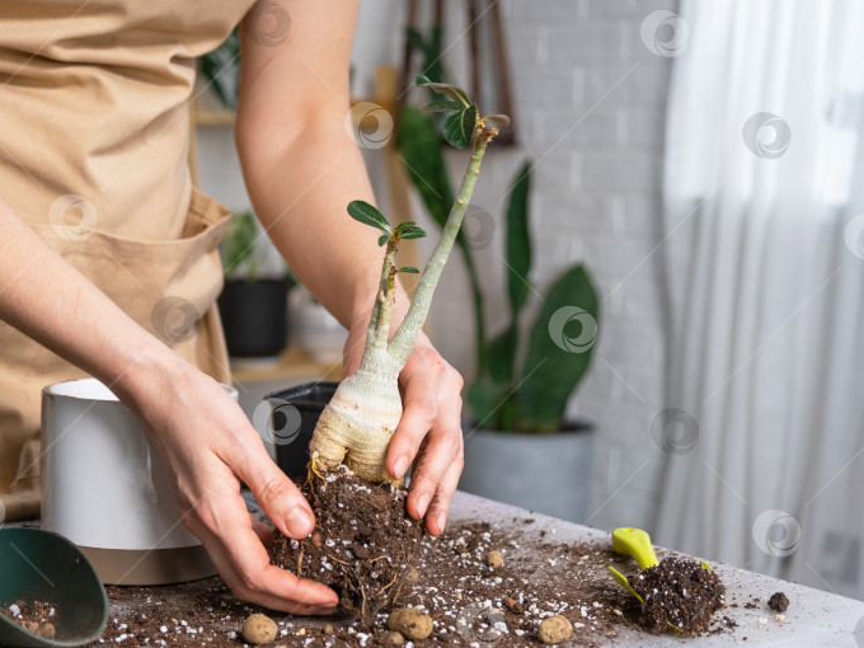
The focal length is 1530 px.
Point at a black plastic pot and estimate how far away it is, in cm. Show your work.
Location: (306, 423)
Edges: (285, 473), (308, 384)
Span in the image = sqrt((308 - 285)^2 + (473 - 384)^2) = 92 px
Physical span ≈ 5.7 cm
Distance = focal length * physical span / span in the image = 1530 * 5.7 / 92 = 94.8 cm
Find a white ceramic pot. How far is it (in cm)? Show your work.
Location: (111, 491)
Edges: (50, 386), (167, 582)
Span in the image = sqrt((167 - 50)^2 + (582 - 386)^2) = 228 px
Physical span ≈ 12.9 cm
Distance = focal length * physical span / span in the image = 1530 * 12.9 / 228 = 86.6 cm
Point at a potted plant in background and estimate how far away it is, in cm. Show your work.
Location: (548, 371)
Edges: (407, 108), (559, 516)
Span in the image = sqrt((559 - 407)^2 + (516 - 108)^2) = 435 px
Physical span ≈ 58.9 cm
Distance = focal length * physical span / span in the image = 1530 * 58.9 / 435 = 207.2 cm
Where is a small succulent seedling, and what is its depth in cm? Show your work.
Location: (386, 355)
Edges: (337, 465), (466, 95)
Span in the image = sqrt((466 - 337)^2 + (465 - 95)^2) = 392 px
Physical span ≈ 22.2 cm
Distance = focal length * physical span / span in the image = 1530 * 22.2 / 392 = 86.6 cm
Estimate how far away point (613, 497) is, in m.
2.14
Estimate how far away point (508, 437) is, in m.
2.04
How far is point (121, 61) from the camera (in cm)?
102.7
